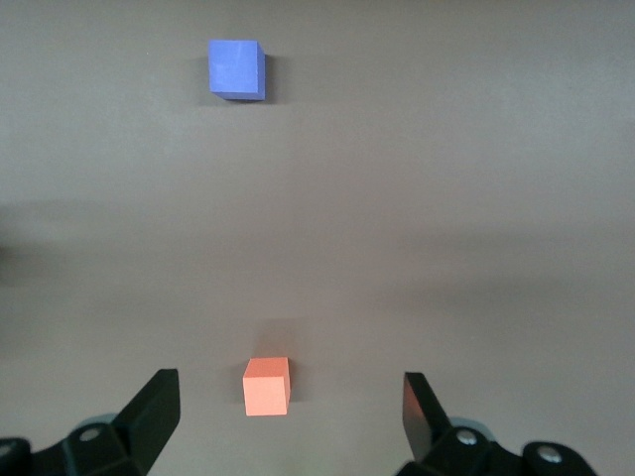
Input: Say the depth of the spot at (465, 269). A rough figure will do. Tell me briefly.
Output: 58 centimeters or so.
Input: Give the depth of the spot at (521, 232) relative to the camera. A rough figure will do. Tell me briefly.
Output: 57 centimeters.
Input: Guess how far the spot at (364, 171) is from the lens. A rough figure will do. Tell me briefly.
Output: Somewhere near 55 centimeters.
